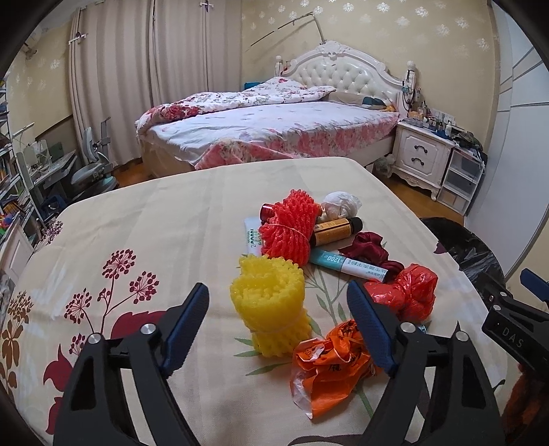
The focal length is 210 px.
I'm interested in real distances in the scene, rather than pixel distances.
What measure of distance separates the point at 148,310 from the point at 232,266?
103mm

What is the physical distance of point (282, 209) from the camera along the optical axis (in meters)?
0.202

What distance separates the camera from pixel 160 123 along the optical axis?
108.4 cm

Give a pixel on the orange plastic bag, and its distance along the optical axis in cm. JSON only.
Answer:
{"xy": [326, 364], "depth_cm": 10.3}

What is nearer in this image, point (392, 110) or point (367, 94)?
point (392, 110)

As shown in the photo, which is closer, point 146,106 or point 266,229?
point 266,229

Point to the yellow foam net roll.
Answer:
[271, 302]

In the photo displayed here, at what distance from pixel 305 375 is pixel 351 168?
0.387 metres

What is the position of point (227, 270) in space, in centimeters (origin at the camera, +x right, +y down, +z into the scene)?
(-5.3, 4.2, 21.6)

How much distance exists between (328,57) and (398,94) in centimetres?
94.5

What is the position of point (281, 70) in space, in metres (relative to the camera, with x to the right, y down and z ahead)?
(0.062, -2.244, 2.341)

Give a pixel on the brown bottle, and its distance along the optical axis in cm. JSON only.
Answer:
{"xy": [336, 232], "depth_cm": 23.2}

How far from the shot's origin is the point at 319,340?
0.128 meters

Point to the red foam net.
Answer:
(292, 226)

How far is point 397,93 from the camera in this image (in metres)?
1.496

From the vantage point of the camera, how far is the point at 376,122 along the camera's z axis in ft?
3.896

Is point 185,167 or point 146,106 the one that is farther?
point 146,106

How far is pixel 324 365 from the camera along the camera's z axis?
107 mm

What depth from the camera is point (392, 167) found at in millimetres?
1633

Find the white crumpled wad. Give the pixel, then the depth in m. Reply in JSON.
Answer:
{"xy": [341, 202], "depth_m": 0.253}

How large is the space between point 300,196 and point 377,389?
200 mm

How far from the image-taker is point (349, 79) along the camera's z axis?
1.762 m

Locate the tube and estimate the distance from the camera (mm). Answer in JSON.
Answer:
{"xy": [347, 262], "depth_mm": 201}
